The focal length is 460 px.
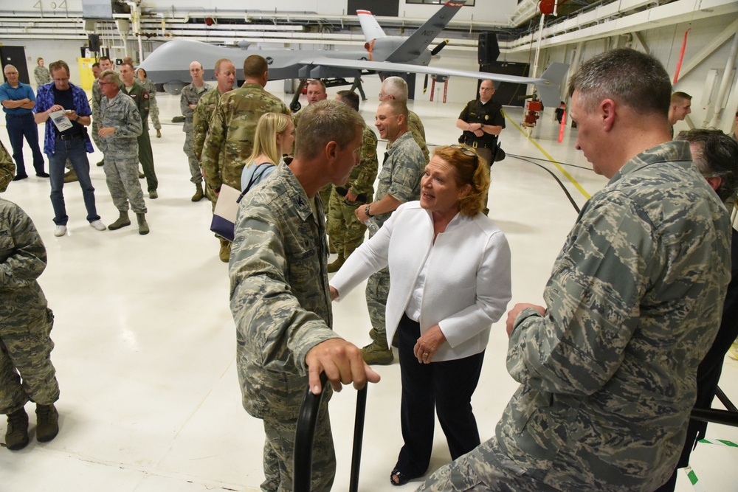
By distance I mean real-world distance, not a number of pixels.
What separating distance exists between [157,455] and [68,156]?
416 centimetres

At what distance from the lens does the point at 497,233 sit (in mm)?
1956

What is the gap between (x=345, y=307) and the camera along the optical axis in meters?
4.21

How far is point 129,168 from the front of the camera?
530 cm

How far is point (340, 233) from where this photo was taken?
180 inches

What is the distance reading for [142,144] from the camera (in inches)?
263

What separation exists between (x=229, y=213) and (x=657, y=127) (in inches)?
106

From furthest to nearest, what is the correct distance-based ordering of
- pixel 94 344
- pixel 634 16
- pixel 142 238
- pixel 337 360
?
pixel 634 16, pixel 142 238, pixel 94 344, pixel 337 360

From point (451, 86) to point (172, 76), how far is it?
53.5 feet

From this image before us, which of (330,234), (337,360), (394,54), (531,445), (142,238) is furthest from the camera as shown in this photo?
(394,54)

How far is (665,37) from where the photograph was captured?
33.4 feet

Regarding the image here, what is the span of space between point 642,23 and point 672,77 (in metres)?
1.52

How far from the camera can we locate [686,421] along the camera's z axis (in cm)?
119

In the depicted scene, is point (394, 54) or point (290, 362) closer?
point (290, 362)

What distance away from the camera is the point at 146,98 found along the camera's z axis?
6984mm

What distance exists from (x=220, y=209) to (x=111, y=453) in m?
1.62

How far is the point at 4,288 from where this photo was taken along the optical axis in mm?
2252

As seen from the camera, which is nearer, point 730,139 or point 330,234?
point 730,139

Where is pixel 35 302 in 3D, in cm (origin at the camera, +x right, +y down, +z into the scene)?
(-174, 30, 238)

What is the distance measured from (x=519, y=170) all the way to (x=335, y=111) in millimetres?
8828

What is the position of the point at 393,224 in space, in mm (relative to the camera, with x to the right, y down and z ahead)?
(117, -101, 2156)

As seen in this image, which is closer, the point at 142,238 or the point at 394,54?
the point at 142,238

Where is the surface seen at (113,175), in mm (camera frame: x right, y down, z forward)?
(-3029, -830, 5402)
